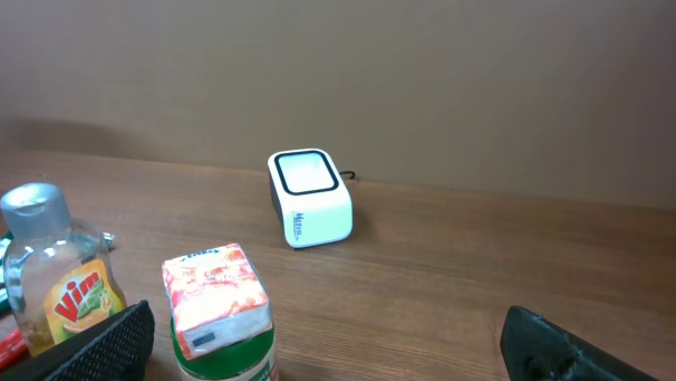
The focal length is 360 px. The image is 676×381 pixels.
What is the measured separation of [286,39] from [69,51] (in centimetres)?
42.3

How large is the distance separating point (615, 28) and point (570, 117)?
0.121 m

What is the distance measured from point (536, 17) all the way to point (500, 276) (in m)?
0.347

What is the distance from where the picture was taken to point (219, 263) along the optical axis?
0.240 meters

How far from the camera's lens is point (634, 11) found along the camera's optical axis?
0.464 metres

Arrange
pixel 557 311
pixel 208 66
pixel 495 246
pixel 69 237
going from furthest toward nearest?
1. pixel 208 66
2. pixel 495 246
3. pixel 557 311
4. pixel 69 237

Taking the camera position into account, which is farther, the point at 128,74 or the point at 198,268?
the point at 128,74

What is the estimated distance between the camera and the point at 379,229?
1.622 ft

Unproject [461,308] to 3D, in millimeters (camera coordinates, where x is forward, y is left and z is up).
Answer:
(363, -122, -118)

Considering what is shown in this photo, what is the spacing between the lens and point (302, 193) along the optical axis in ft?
1.463

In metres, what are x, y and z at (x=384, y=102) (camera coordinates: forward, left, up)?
(0.576, -0.073, 0.140)

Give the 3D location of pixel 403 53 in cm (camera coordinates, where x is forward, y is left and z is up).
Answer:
(53.9, -9.7, 20.4)

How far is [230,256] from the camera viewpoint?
0.817 ft

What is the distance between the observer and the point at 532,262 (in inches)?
17.15

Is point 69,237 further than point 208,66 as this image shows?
No

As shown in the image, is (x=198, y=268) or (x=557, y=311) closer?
(x=198, y=268)

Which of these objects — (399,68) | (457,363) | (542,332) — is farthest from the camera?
(399,68)

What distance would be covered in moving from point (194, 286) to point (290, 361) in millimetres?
128

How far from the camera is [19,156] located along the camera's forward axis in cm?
71.8

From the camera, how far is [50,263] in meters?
0.220

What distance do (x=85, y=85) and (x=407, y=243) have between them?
0.664m

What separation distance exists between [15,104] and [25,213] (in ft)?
2.408

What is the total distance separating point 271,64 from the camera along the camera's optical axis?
58.5 centimetres
